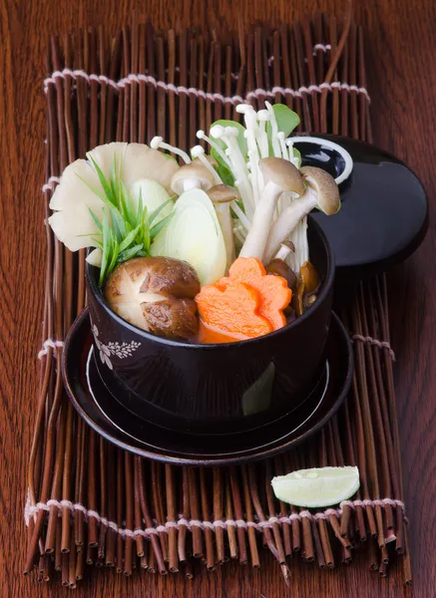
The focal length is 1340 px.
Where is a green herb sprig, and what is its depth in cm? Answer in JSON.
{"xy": [122, 221], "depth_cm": 69.9}
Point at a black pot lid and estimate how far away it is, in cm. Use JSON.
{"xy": [368, 203], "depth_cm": 78.8}
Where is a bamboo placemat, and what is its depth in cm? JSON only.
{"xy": [169, 497], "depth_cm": 69.5}
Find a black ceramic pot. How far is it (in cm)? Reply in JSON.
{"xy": [215, 367], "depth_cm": 65.3}
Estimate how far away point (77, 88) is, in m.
0.882
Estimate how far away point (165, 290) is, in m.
0.662
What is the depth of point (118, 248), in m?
0.689
